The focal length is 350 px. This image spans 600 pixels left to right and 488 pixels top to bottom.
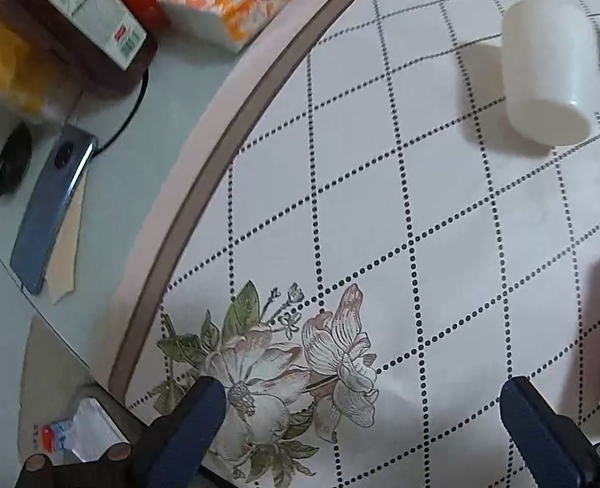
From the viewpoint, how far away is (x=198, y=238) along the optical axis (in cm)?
23.5

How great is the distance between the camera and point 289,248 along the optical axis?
220 millimetres

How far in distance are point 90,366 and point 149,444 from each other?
8.83 inches

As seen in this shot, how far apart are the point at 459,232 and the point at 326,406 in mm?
138

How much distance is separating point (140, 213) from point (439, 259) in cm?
22.0

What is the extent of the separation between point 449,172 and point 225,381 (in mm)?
202

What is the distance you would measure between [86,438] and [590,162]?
894 millimetres

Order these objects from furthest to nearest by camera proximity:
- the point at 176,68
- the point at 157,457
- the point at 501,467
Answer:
the point at 176,68
the point at 501,467
the point at 157,457

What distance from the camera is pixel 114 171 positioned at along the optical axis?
267 mm

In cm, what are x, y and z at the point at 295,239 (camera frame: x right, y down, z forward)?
(-0.3, -0.3, 22.0)

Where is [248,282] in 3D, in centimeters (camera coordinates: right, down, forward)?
(-3.4, 2.4, 22.2)

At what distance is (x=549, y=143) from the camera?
0.184m

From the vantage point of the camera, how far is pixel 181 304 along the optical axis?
23.0 centimetres

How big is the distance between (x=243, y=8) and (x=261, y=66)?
0.053 metres

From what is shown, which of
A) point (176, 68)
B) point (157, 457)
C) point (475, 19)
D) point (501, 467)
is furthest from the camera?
point (176, 68)

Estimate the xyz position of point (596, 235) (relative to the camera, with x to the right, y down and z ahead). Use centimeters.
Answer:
(20.5, -1.2, 17.6)

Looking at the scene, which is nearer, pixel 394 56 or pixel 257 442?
pixel 257 442

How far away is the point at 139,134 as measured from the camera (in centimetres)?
26.8

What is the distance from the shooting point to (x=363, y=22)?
9.56 inches

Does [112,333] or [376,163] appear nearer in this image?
[376,163]

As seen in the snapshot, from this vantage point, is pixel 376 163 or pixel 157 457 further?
pixel 376 163

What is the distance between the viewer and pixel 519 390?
0.085 m

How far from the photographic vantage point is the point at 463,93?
0.704 feet
